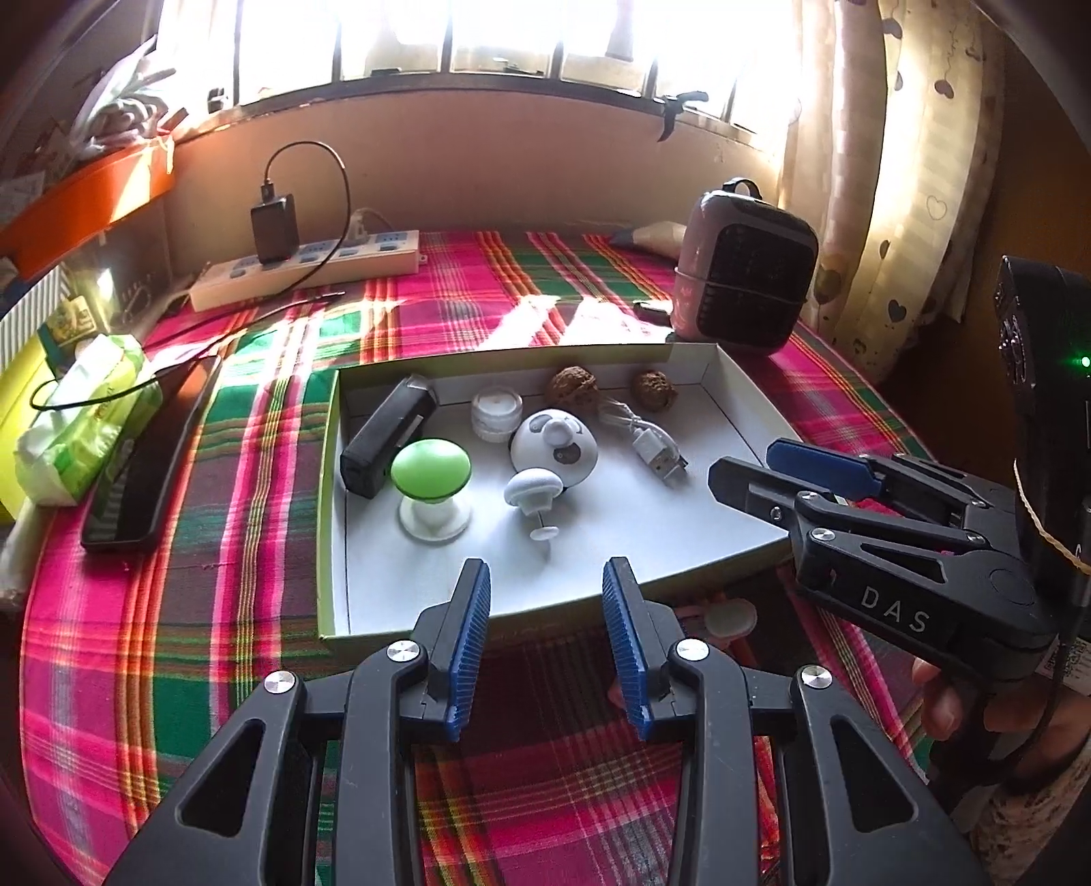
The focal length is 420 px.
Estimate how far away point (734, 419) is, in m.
0.256
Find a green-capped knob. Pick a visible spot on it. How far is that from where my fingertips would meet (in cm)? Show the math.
Where the fingertips would meet: at (544, 572), depth ~ 13.1 cm
Green-capped knob: at (429, 469), depth ~ 16.3 cm
Ahead = object depth - fingertip depth = 16.3 - 13.1 = 3.2 cm
Right of the fingertips ~ -4.6 cm
Down from the fingertips ~ -3.2 cm
Distance = sqrt(ahead**2 + right**2 + down**2) = sqrt(3.2**2 + (-4.6)**2 + (-3.2)**2) = 6.5 cm
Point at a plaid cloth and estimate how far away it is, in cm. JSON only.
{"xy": [604, 801], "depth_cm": 11.3}
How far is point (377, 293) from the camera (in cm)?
32.9
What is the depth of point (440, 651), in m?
0.078
